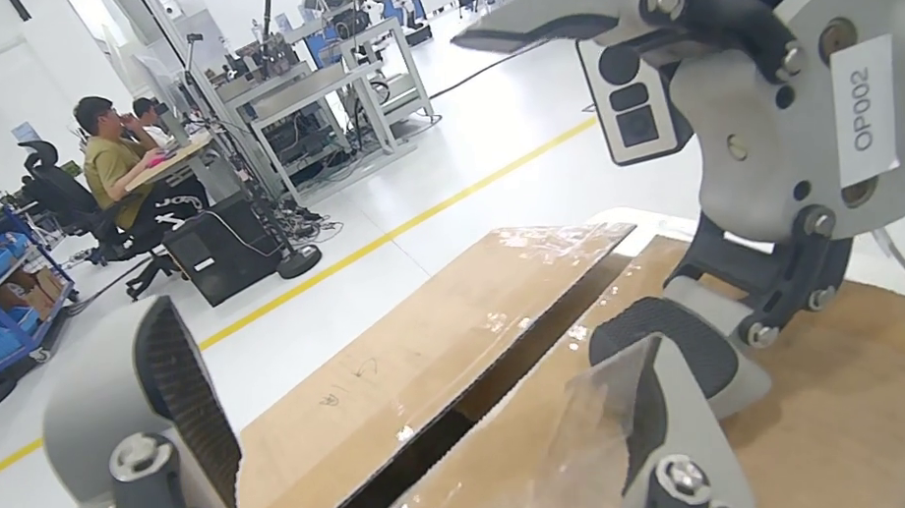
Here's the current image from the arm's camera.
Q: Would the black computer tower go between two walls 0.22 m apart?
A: no
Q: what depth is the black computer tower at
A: approximately 2.52 m
